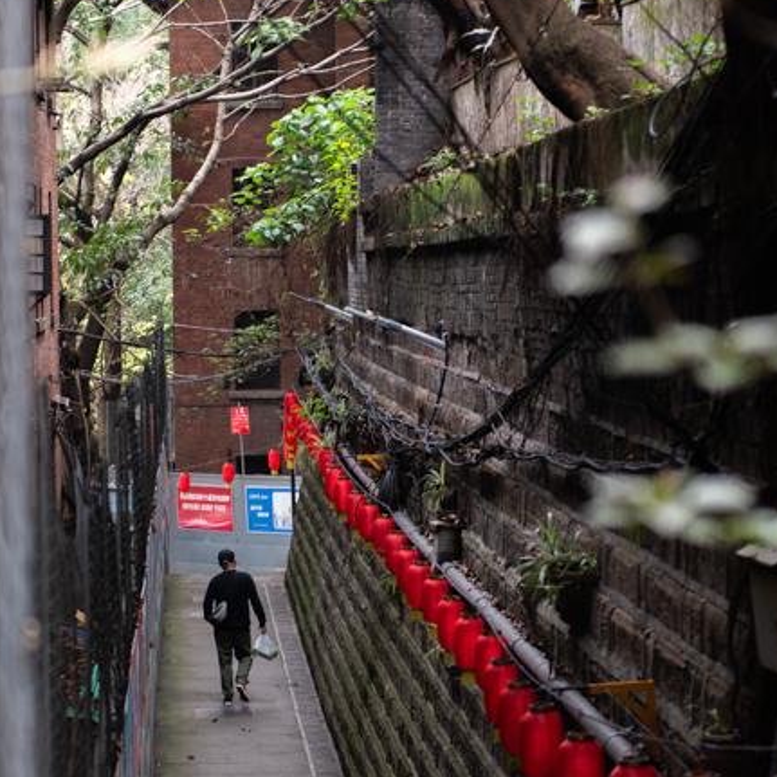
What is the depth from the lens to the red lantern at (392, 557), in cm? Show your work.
Opposite edges: (384, 532), (404, 576)
Physical size across the line of sight ≈ 34.3 cm
Apparent size = √((404 - 384)² + (576 - 532)²) = 48 px
Focal length ≈ 1850 px
Depth = focal length × physical size / apparent size = 1850 × 34.3 / 48 = 1322.0 cm
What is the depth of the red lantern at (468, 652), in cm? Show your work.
Opposite edges: (476, 617), (461, 680)
Physical size across the line of sight ≈ 33.8 cm
Apparent size = √((476 - 461)² + (680 - 617)²) = 65 px
Depth = focal length × physical size / apparent size = 1850 × 33.8 / 65 = 962.0 cm
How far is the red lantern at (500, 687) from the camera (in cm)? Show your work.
Opposite edges: (511, 662), (486, 717)
Physical size across the line of sight ≈ 28.5 cm
Apparent size = √((511 - 486)² + (717 - 662)²) = 60 px
Depth = focal length × physical size / apparent size = 1850 × 28.5 / 60 = 878.8 cm
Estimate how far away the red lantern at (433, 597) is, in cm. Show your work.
Opposite edges: (437, 575), (427, 624)
Physical size across the line of sight ≈ 30.8 cm
Apparent size = √((437 - 427)² + (624 - 575)²) = 50 px
Depth = focal length × physical size / apparent size = 1850 × 30.8 / 50 = 1139.6 cm
